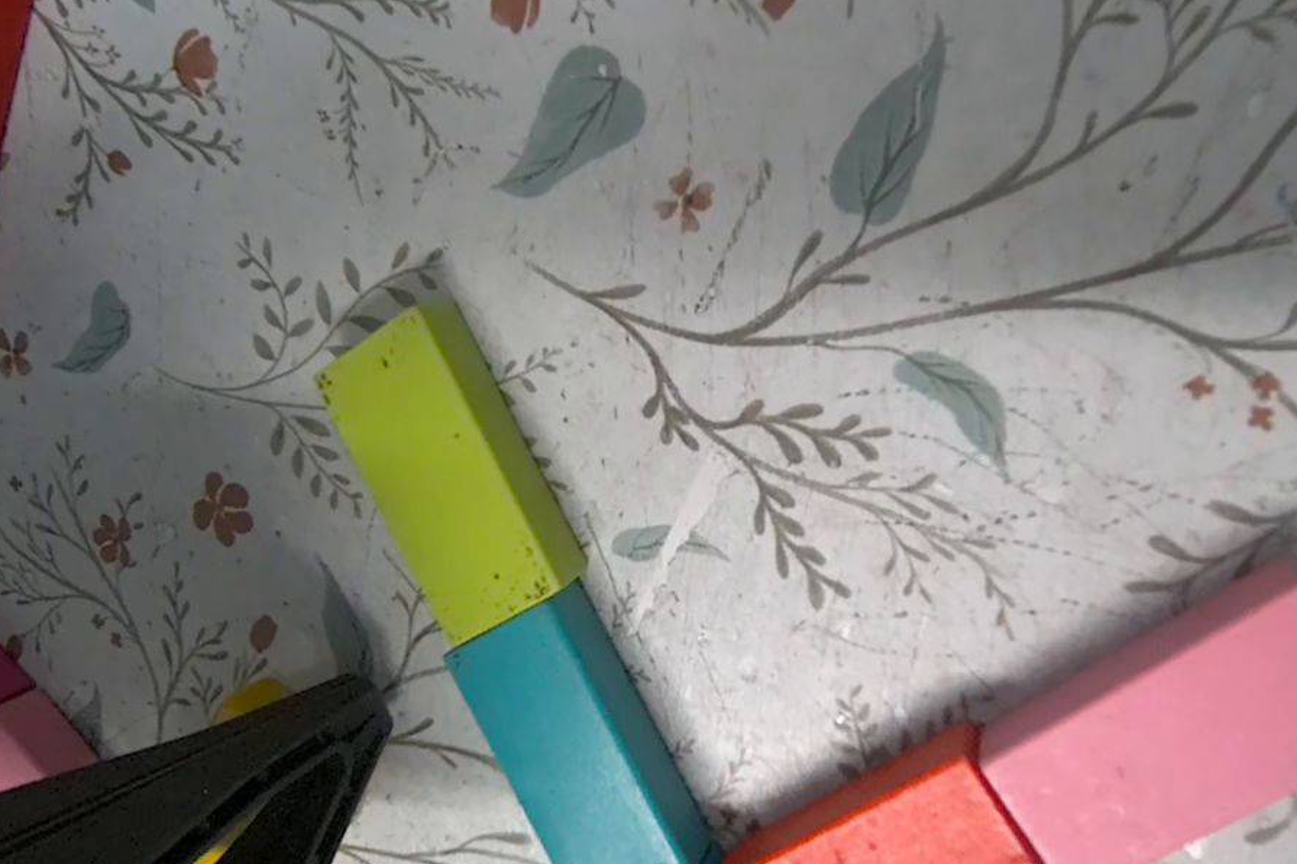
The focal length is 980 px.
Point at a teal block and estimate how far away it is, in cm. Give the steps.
Location: (547, 686)
Edges: (515, 792), (651, 721)
Size in pixels = sqrt((651 - 515)**2 + (792 - 721)**2) = 153 px
Real size ~ 3.2 cm
Depth = focal length * real size / size in pixels = 980 * 3.2 / 153 = 20.5 cm
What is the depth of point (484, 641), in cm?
19.8
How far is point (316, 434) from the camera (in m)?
0.22
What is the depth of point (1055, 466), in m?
0.17
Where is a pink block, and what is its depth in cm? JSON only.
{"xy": [1234, 704], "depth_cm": 15.9}
